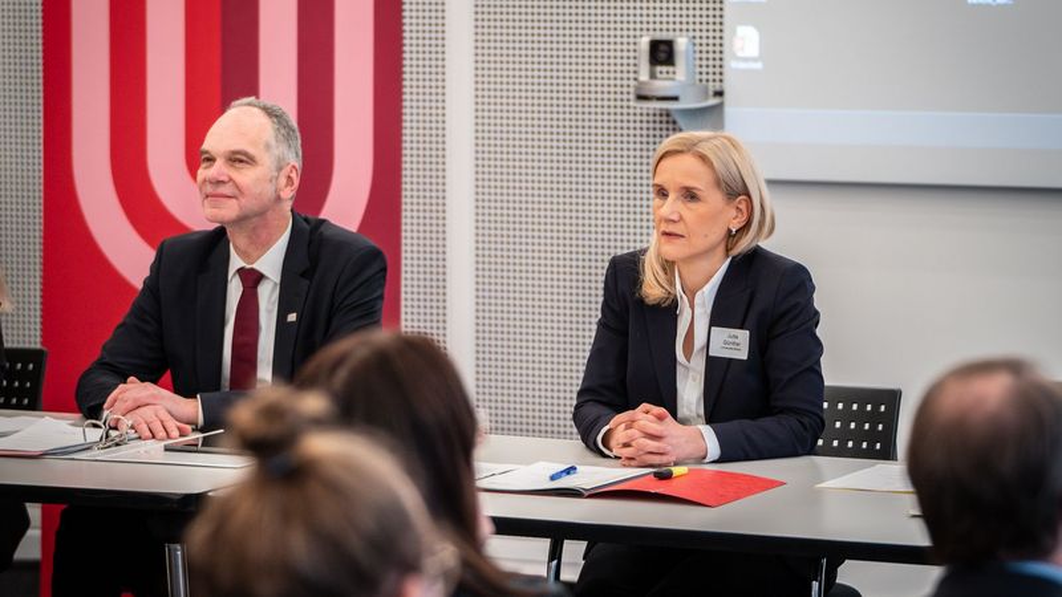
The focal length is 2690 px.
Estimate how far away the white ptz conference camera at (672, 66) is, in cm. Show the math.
Edges: (633, 91), (712, 91)
Actual size ≈ 28.3 cm
Apparent size = 712 - 633 = 79 px
Distance from the camera = focal length × actual size / apparent size = 2690 × 28.3 / 79 = 963.6 cm
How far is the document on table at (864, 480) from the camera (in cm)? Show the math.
Edges: (816, 486), (911, 486)
Actual size ≈ 20.9 cm
Apparent size = 911 - 816 = 95 px
Distance from the camera = focal length × actual size / apparent size = 2690 × 20.9 / 95 = 591.8 cm
